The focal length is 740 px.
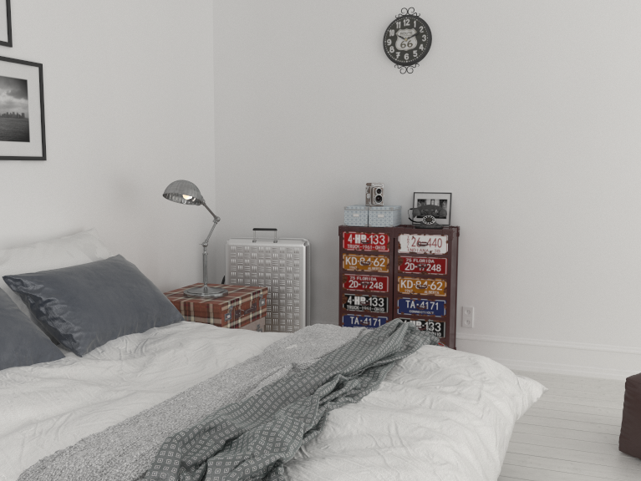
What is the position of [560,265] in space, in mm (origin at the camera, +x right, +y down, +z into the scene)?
(1521, 163, 4773)

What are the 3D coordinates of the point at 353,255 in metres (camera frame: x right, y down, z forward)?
(0.22, 0.10, 4.93)

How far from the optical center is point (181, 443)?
1904 millimetres

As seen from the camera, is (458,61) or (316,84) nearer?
(458,61)

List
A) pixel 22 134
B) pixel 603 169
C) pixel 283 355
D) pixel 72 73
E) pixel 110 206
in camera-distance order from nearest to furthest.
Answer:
pixel 283 355
pixel 22 134
pixel 72 73
pixel 110 206
pixel 603 169

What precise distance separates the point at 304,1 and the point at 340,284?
1979 millimetres

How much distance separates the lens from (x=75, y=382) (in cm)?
262

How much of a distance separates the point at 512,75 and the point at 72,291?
10.0 feet

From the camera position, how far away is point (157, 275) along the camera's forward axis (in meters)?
4.83

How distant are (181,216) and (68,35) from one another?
61.0 inches

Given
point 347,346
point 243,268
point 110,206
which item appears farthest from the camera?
point 243,268

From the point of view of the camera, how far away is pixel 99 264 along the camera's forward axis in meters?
3.50

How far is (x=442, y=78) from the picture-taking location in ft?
16.1

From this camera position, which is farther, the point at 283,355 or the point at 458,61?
the point at 458,61

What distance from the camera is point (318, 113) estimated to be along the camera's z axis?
522 cm

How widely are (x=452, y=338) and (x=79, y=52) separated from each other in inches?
114

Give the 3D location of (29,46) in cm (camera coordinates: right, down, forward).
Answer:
(-144, -96, 365)

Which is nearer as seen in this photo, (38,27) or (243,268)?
(38,27)

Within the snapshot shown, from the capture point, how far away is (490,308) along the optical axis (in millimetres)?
4943

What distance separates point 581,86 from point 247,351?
9.30 ft

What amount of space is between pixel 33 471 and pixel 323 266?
11.6 feet

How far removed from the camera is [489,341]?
16.2 feet

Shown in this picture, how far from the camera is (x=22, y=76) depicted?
359 cm
